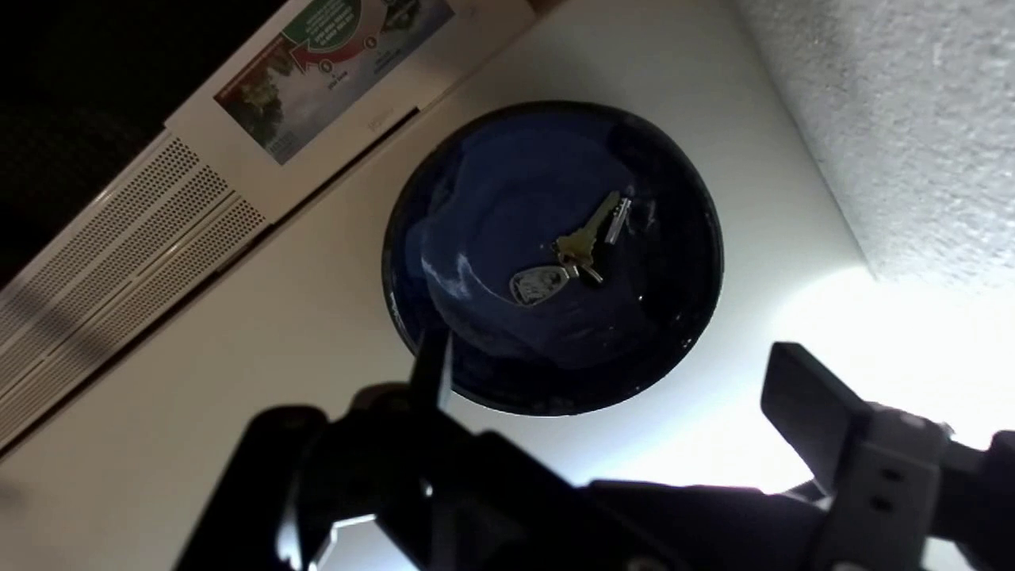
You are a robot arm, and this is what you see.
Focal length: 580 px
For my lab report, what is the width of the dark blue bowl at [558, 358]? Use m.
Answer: 0.183
